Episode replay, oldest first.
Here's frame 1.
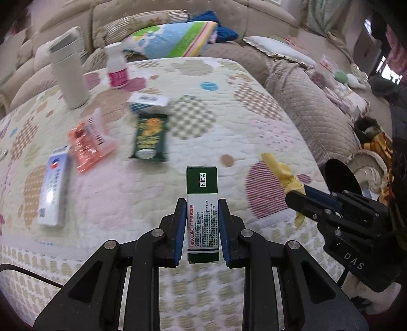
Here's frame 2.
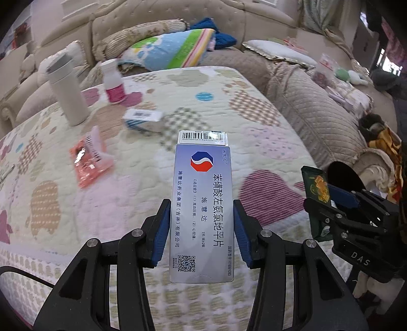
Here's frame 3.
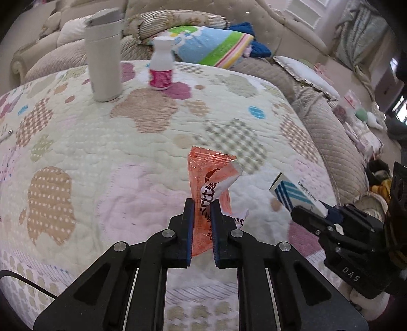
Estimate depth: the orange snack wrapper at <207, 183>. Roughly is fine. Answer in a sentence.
The estimated depth of the orange snack wrapper at <207, 183> from the camera is 4 in.
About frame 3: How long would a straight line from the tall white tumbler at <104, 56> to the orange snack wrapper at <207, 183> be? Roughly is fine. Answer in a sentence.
A string stretched from the tall white tumbler at <104, 56> to the orange snack wrapper at <207, 183> would measure 10 in.
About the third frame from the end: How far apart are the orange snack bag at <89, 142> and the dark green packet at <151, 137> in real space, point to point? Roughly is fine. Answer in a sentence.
The orange snack bag at <89, 142> and the dark green packet at <151, 137> sit about 4 in from each other.
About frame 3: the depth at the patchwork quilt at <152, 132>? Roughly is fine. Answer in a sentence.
The patchwork quilt at <152, 132> appears at a camera distance of 9 in.
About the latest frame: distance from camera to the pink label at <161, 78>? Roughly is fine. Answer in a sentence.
The pink label at <161, 78> has a depth from the camera of 10 in.
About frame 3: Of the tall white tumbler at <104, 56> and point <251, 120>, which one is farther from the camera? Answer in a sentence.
Depth comparison of point <251, 120> and the tall white tumbler at <104, 56>: the farther is point <251, 120>.
